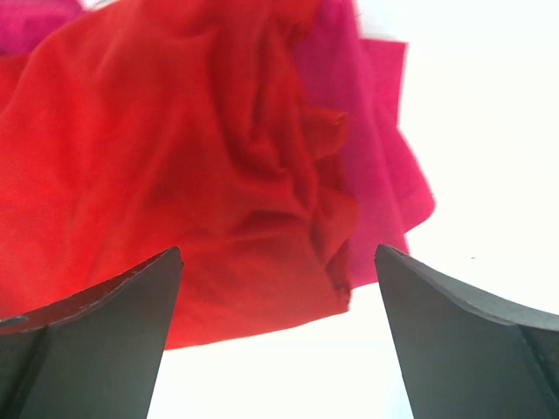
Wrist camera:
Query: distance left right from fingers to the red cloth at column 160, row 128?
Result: It's 54 millimeters to the left.
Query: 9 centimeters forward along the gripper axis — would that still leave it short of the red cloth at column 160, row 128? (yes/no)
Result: no
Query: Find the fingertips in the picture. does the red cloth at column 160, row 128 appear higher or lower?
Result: The red cloth at column 160, row 128 is higher in the picture.
